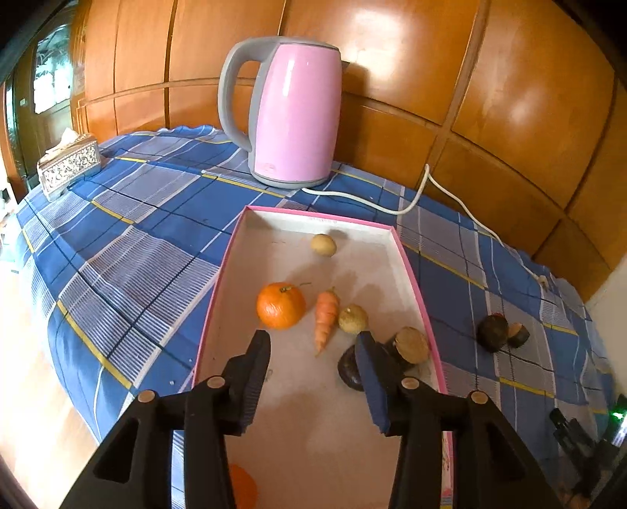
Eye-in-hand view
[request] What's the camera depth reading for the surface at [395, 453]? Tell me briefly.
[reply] About 0.140 m.
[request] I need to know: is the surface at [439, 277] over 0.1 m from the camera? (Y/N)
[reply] Y
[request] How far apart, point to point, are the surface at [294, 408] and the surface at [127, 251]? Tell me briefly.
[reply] Estimated: 0.256 m.
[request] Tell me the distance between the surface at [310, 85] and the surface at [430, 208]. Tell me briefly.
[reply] About 0.316 m, straight-line.
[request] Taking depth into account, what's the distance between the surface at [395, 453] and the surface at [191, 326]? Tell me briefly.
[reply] Somewhere around 0.199 m.
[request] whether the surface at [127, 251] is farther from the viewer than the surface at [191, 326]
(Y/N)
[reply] Y
